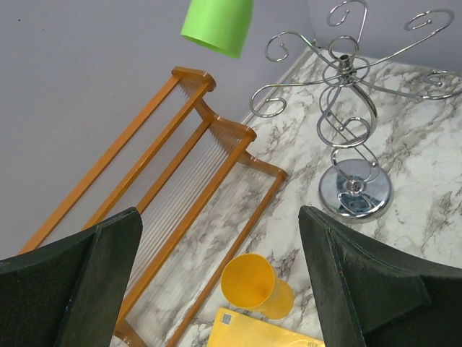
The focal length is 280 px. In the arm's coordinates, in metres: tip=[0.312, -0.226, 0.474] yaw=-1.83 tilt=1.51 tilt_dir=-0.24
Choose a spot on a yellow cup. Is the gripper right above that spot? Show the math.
Yellow cup: pixel (253, 287)
Where the gripper would land: (323, 329)
Gap right in the picture ≈ -0.100 m
Gap up in the picture ≈ 0.062 m
Picture right, in the arm's axes = (cos(yaw), sin(yaw)) = (cos(-1.83), sin(-1.83)) = (-0.256, -0.967)
Picture up, in the arm's axes = (-sin(yaw), cos(yaw)) = (0.967, -0.256)
Move = gap right × picture right + gap up × picture up = -0.100 × (-0.256, -0.967) + 0.062 × (0.967, -0.256) = (0.086, 0.081) m
New position = tip + move = (0.312, -0.226) + (0.086, 0.081) = (0.398, -0.145) m
Length of the move = √(0.086² + 0.081²) = 0.118 m
Lined up (within 0.02 m)? 0.118 ≥ 0.02, so no
